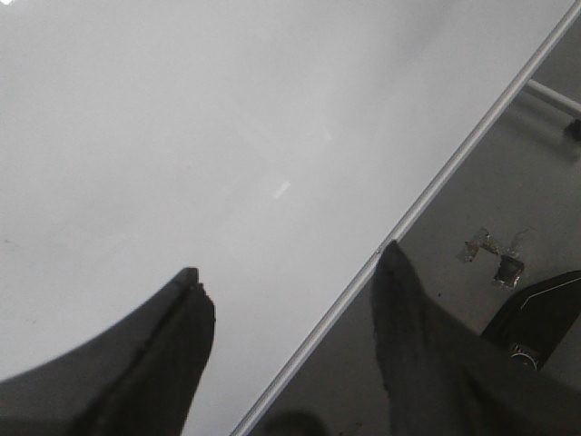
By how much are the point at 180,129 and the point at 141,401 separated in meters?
0.24

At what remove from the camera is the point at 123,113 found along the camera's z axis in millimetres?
277

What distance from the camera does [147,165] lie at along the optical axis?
0.29 metres

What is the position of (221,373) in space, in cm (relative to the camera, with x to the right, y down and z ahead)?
(-6.0, 15.1, 38.3)

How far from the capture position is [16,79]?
0.24 m

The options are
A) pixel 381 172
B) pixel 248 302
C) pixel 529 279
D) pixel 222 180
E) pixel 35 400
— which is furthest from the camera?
pixel 529 279

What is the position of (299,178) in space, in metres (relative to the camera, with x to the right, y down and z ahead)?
(0.006, -0.016, 0.363)

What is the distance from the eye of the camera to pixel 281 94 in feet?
1.08

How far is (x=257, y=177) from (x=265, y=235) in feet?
0.17

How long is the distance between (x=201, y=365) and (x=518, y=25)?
1.523ft

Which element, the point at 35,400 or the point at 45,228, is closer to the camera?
the point at 35,400

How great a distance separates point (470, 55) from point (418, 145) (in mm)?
97

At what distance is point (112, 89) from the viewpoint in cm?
26.9

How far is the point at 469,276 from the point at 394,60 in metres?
0.87

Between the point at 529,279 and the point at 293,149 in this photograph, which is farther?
the point at 529,279

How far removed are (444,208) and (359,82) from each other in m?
0.88

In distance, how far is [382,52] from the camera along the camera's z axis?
367 millimetres

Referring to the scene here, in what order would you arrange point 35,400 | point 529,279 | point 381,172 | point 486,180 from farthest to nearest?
point 486,180
point 529,279
point 381,172
point 35,400

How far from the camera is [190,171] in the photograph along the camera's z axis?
312 millimetres

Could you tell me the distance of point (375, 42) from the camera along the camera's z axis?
360 millimetres

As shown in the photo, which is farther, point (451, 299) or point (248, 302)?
point (451, 299)

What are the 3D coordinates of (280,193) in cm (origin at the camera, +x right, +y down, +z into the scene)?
(-0.8, -0.4, 35.8)

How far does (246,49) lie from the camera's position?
0.30 meters
